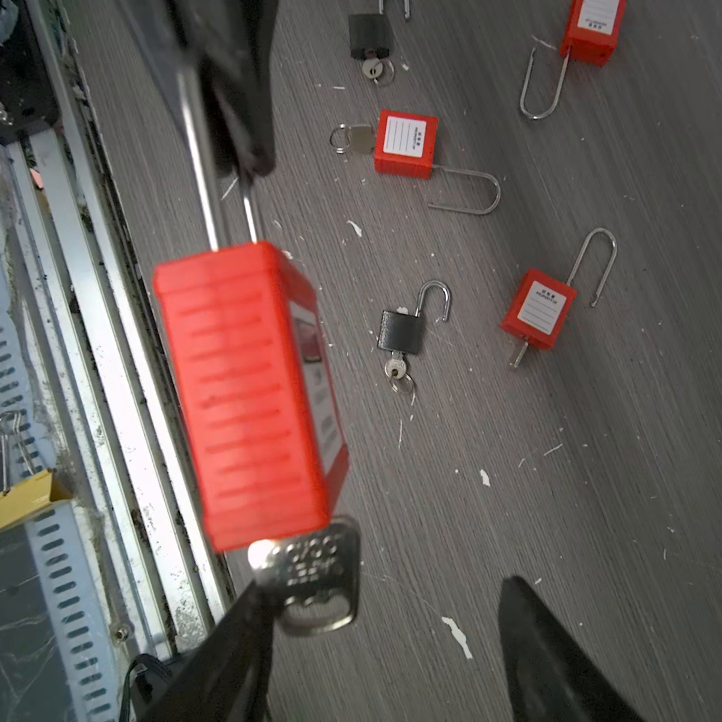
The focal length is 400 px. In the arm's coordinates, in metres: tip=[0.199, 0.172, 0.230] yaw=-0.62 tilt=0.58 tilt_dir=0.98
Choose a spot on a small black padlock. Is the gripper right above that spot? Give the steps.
Small black padlock: pixel (401, 331)
Going straight down, the gripper lands at: (393, 465)
Offset right in the picture ≈ 0.007 m
Offset up in the picture ≈ 0.096 m
Picture right, in the arm's axes = (cos(yaw), sin(yaw)) = (cos(-0.62), sin(-0.62)) = (0.814, -0.581)
Picture up, in the arm's axes = (-sin(yaw), cos(yaw)) = (0.581, 0.814)
Move = offset right × picture right + offset up × picture up = 0.007 × (0.814, -0.581) + 0.096 × (0.581, 0.814) = (0.061, 0.074) m
Goal = tip + move = (0.199, 0.172) + (0.061, 0.074) = (0.260, 0.246) m
Length of the move = √(0.061² + 0.074²) = 0.096 m
Lined up (within 0.02 m)? 0.096 ≥ 0.02, so no
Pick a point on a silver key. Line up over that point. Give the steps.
Silver key: pixel (317, 575)
Going straight down, the gripper lands at: (393, 465)
Offset right in the picture ≈ -0.013 m
Offset up in the picture ≈ 0.009 m (measured parallel to the ground, though from here the point appears below the landing spot)
Picture right, in the arm's axes = (cos(yaw), sin(yaw)) = (cos(-0.62), sin(-0.62)) = (0.814, -0.581)
Picture up, in the arm's axes = (-sin(yaw), cos(yaw)) = (0.581, 0.814)
Move = offset right × picture right + offset up × picture up = -0.013 × (0.814, -0.581) + 0.009 × (0.581, 0.814) = (-0.005, 0.015) m
Goal = tip + move = (0.199, 0.172) + (-0.005, 0.015) = (0.194, 0.187) m
Length of the move = √((-0.005)² + 0.015²) = 0.016 m
Lined up to begin with (within 0.02 m)? 0.016 < 0.02, so yes
